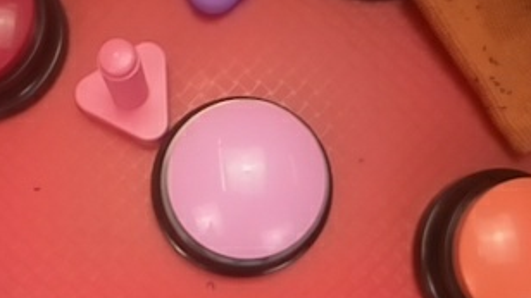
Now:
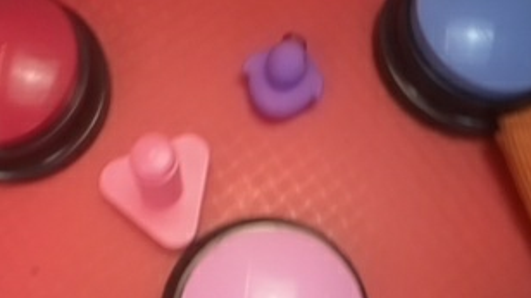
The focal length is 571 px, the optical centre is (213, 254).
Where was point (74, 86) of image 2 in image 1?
[35, 21]
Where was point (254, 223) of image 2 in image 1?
[216, 104]
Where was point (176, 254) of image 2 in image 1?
[155, 146]
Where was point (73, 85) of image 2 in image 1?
[34, 20]
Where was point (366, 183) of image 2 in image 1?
[305, 55]
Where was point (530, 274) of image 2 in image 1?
[460, 105]
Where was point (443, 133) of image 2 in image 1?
out of view
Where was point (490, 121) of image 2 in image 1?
out of view
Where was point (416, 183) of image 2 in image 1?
[348, 47]
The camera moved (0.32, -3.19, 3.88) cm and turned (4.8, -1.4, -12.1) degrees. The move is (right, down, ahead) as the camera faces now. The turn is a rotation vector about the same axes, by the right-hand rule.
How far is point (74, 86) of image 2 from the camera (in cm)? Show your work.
Match in image 1: (35, 21)
Lens distortion: too large to triangulate
Estimated depth ≈ 23.0 cm
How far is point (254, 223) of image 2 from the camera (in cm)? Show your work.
Match in image 1: (216, 104)
Lens distortion: small
Without the rotation = (216, 104) rotated by (-4.8, 1.4, 12.1) degrees = (256, 159)
Parallax in y = 159 - 223 = -64 px
Pixels from centre = 159 - 254 = -95 px
Depth = (focal length · move down - pixels from centre · move ahead) / parallax = (571 · (-3.19) - (-95) · 3.88) / (-64) = (-1821.49 - (-368.6)) / (-64) = -1452.89 / (-64) = 22.7 cm
